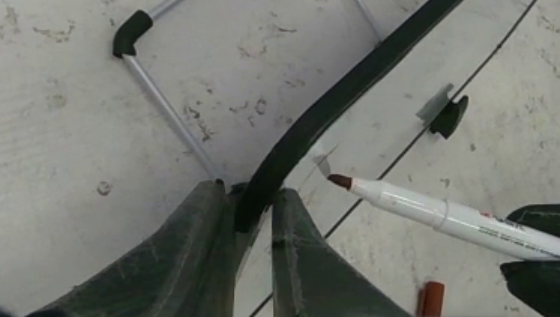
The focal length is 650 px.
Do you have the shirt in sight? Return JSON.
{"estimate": false}

What's the camera's distance to the red marker cap? [meters] Return JSON.
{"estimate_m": 0.408}

